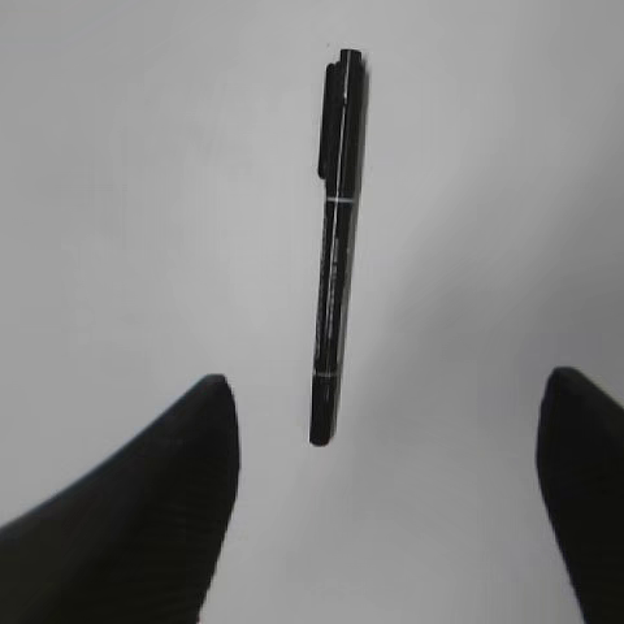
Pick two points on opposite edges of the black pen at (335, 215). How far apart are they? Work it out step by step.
True size ≈ 13.7 cm
Edge pixels: (321, 445), (346, 49)
Size in pixels = √((346 - 321)² + (445 - 49)²) = 397 px
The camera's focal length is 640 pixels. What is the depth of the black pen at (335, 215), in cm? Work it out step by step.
Distance = focal length · true size / size in pixels = 640 · 13.7 / 397 = 22.1 cm
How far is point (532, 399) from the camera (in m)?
0.231
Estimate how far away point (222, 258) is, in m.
0.227
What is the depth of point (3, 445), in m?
0.242
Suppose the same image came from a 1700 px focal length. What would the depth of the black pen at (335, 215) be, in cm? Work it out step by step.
Distance = focal length · true size / size in pixels = 1700 · 13.7 / 397 = 58.7 cm
